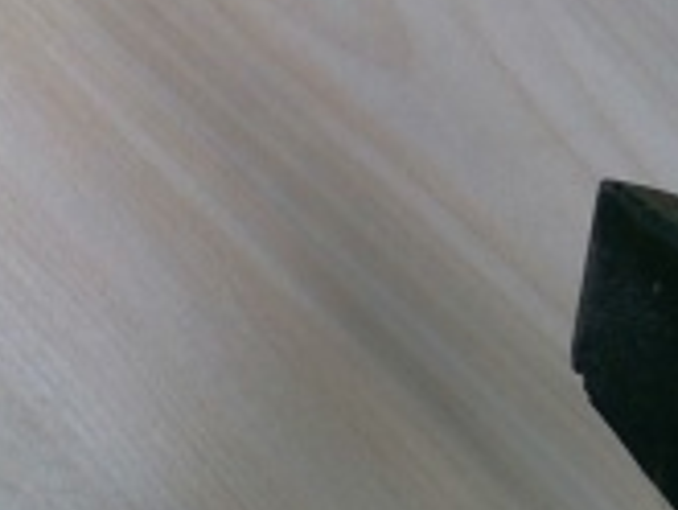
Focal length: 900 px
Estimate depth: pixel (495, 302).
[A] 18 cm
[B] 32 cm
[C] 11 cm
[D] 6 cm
[A] 18 cm

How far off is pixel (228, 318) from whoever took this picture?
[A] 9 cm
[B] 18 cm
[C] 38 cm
[B] 18 cm

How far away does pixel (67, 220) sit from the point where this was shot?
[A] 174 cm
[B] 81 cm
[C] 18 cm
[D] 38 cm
[C] 18 cm

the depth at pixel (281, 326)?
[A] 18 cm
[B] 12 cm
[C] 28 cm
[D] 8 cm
[A] 18 cm

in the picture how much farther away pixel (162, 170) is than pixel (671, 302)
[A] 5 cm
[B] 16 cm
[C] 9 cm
[C] 9 cm

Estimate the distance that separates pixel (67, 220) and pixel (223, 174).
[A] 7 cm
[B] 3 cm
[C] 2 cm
[B] 3 cm

